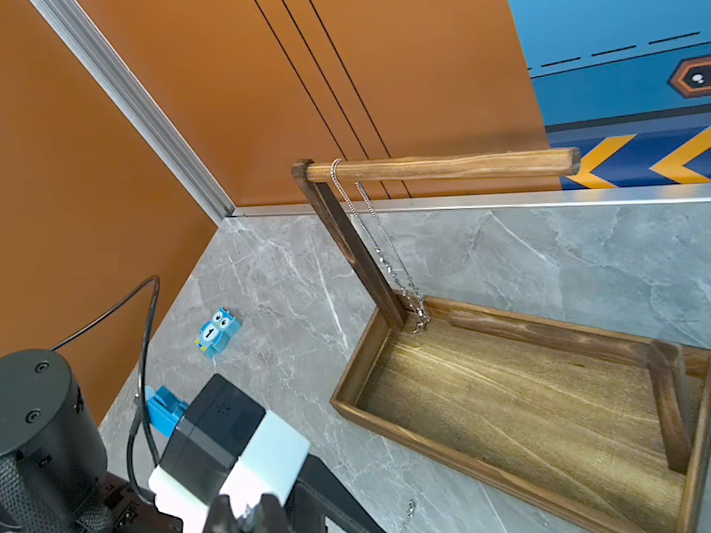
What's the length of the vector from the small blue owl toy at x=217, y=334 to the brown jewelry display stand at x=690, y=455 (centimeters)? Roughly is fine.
55 centimeters

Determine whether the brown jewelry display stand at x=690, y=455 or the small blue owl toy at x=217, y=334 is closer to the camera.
the brown jewelry display stand

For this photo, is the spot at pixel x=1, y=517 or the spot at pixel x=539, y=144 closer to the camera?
the spot at pixel x=1, y=517

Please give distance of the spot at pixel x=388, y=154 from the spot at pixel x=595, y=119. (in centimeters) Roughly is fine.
26 centimeters

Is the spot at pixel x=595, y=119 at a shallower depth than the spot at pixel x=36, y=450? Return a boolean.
false

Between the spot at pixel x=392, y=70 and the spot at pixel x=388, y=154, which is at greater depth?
the spot at pixel x=388, y=154

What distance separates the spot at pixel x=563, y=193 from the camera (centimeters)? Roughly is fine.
68 centimeters

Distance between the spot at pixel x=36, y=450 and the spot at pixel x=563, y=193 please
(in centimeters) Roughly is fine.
64 centimeters

